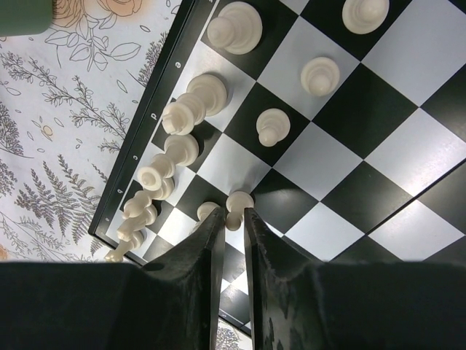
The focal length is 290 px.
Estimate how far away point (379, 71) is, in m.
0.117
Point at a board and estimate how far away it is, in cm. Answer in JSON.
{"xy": [362, 182], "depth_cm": 14.2}
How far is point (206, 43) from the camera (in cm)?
13.0
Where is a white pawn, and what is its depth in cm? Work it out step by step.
Position in the image: (272, 125)
Edge pixels: (256, 127), (290, 127)
Apparent size = 290 − 256 = 34 px
True size ≈ 1.6 cm
Depth = focal length × true size ÷ apparent size = 290 × 1.6 ÷ 34 = 13.6 cm
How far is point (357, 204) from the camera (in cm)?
14.8
